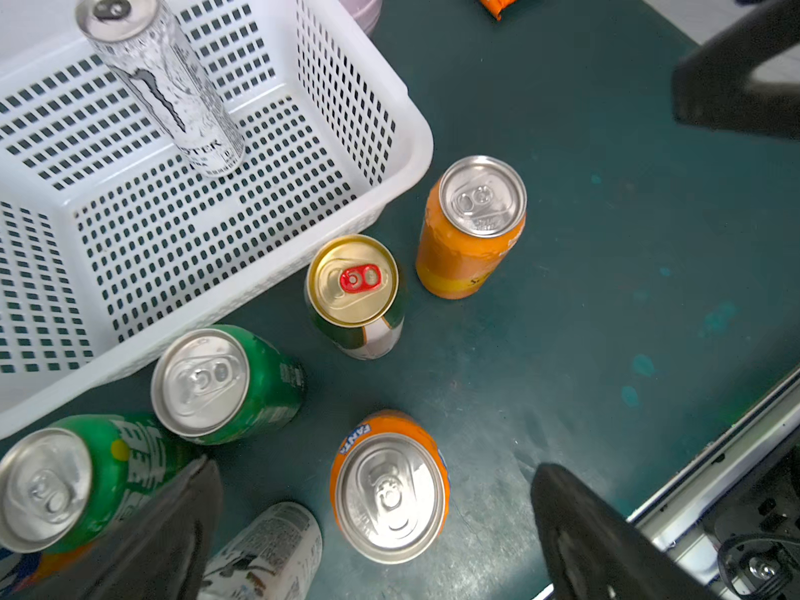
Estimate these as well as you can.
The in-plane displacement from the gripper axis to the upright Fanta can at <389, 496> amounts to 0.3in right and 2.7in down.
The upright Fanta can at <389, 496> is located 3.2in from the end effector's fingertips.
